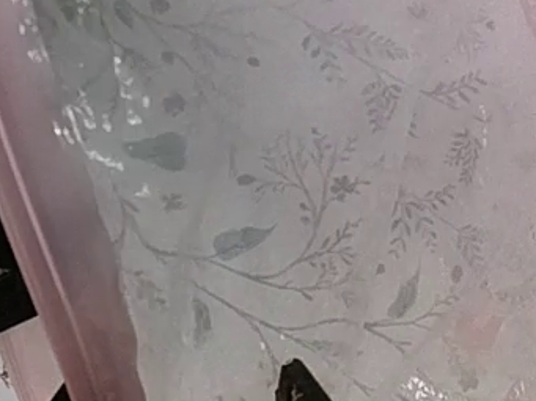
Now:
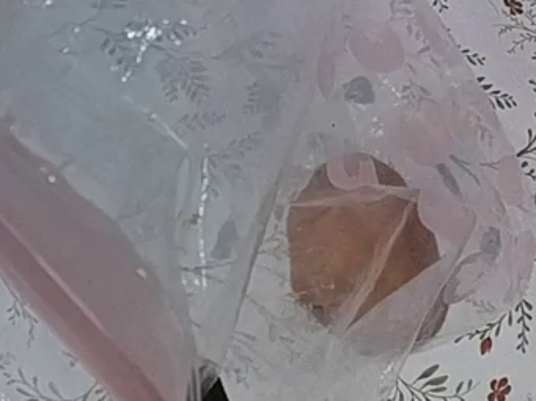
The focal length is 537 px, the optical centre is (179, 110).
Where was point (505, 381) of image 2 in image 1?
out of view
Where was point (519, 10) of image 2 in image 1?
out of view
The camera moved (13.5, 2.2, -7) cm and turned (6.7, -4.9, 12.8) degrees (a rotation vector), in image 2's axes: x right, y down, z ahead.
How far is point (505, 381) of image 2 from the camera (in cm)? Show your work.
Match in image 1: out of view, so can't triangulate
Depth by eye ≈ 25.3 cm
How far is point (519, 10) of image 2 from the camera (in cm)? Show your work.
Match in image 1: out of view, so can't triangulate
Depth by eye ≈ 32.4 cm
